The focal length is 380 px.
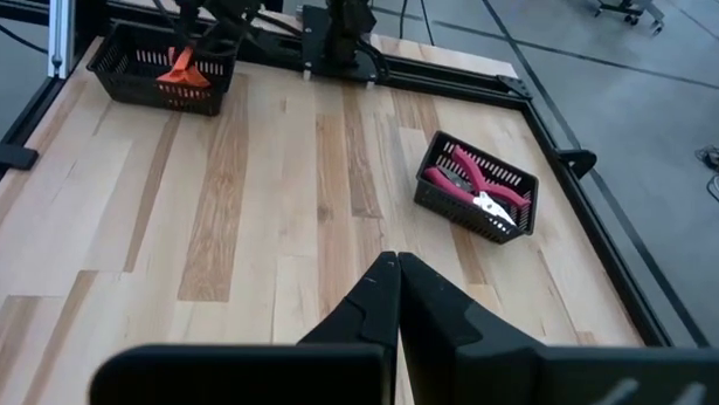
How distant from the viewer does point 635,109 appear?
303.0 cm

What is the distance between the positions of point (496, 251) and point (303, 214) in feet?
0.83

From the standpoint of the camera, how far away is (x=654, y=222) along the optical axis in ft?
7.20

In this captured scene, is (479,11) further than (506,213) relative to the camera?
Yes

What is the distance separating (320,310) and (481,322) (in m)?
0.33

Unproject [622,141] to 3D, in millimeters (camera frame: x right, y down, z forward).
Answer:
(1862, -434, 2668)

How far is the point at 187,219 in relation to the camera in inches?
15.95

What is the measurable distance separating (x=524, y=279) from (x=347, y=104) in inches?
14.20

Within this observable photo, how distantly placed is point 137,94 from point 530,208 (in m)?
0.51

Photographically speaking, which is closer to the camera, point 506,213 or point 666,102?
point 506,213

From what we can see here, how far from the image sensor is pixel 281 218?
438mm

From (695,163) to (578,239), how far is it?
3.09 m

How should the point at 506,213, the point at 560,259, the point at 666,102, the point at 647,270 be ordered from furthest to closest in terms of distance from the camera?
the point at 666,102, the point at 647,270, the point at 560,259, the point at 506,213

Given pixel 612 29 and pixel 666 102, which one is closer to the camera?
pixel 666 102

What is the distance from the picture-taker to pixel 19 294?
0.32 metres

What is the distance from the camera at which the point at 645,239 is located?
81.84 inches

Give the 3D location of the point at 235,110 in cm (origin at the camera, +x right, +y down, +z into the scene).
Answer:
(-17.1, -12.7, 52.8)

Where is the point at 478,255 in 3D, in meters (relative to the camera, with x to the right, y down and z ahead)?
(0.150, 0.067, 0.479)

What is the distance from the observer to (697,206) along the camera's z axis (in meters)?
2.41

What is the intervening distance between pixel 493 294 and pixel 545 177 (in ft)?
0.88

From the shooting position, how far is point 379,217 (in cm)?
47.7

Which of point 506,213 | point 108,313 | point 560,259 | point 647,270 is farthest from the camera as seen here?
point 647,270

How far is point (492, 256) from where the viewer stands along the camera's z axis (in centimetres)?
48.6
